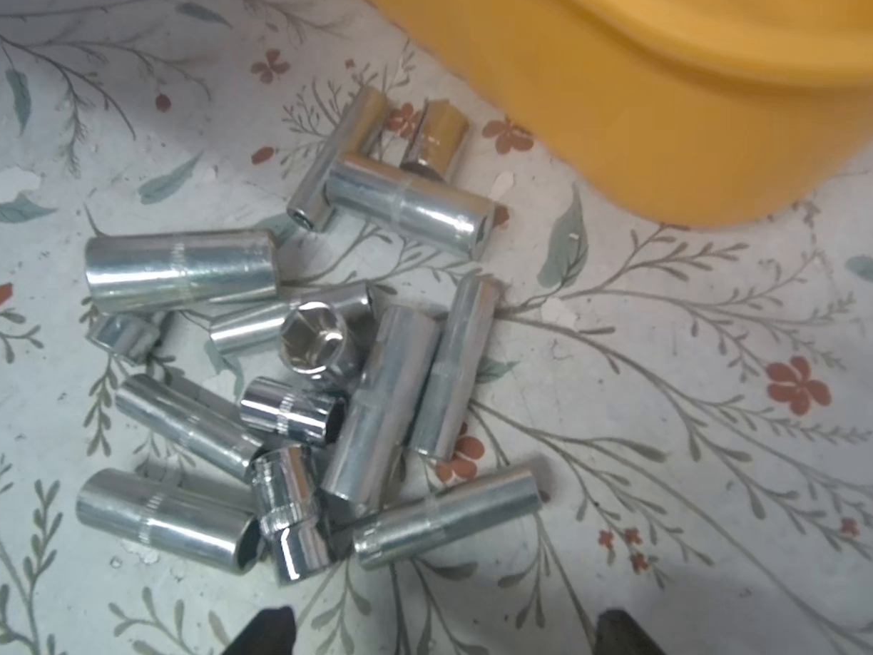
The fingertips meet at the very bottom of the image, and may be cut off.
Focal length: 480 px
required end effector move to reach the metal socket ... left: 4 cm, then up: 2 cm, then forward: 5 cm
